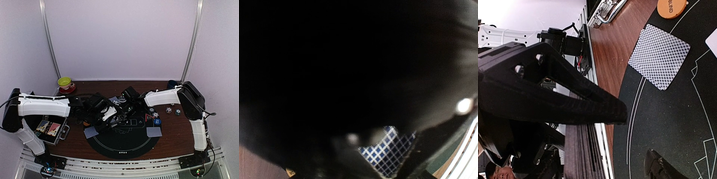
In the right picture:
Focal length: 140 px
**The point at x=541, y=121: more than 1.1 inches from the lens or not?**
Yep

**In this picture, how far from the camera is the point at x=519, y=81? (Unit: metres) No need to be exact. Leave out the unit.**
0.06

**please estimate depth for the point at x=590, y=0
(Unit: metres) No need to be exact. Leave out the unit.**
0.37

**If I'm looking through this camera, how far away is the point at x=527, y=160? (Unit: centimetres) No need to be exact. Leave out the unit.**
9

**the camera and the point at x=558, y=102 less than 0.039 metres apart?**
Nope

